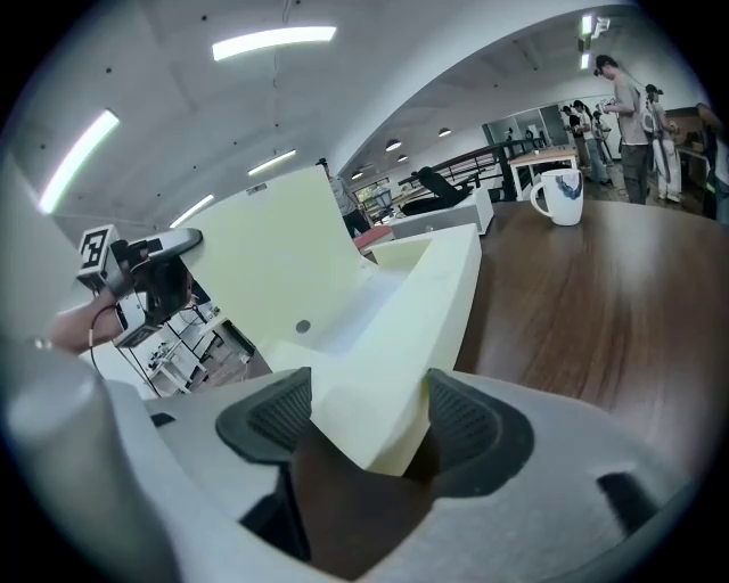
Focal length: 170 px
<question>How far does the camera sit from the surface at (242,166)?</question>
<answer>~3.21m</answer>
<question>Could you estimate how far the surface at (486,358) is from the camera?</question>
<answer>~0.13m</answer>
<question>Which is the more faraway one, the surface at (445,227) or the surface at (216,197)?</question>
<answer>the surface at (216,197)</answer>
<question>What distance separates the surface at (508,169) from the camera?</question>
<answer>~1.53m</answer>
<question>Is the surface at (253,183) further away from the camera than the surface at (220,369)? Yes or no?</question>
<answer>yes</answer>
